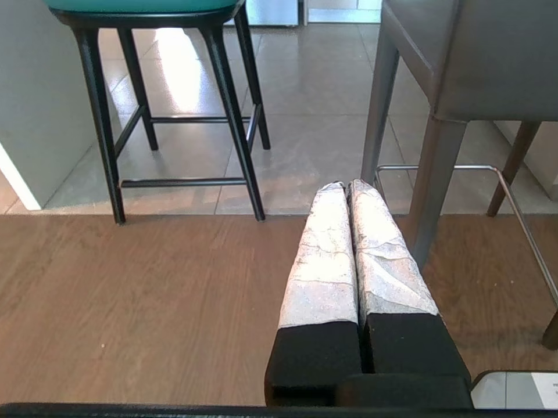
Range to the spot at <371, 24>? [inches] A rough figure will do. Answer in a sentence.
The estimated depth of the spot at <371, 24> from the camera is 96 in.
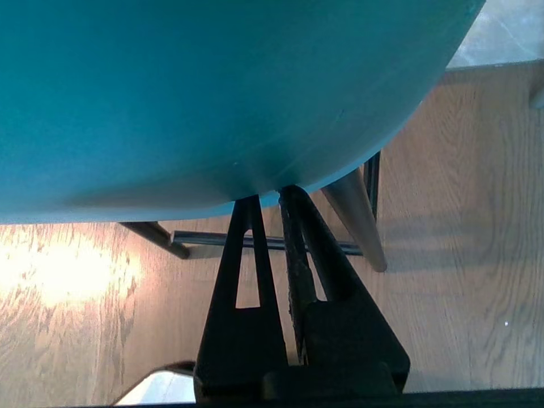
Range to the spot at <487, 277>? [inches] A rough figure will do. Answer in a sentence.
The estimated depth of the spot at <487, 277> from the camera is 26 in.
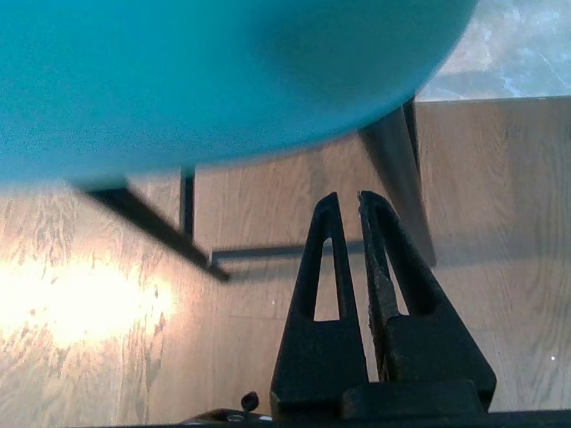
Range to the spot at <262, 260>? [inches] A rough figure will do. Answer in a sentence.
The estimated depth of the spot at <262, 260> from the camera is 31 in.
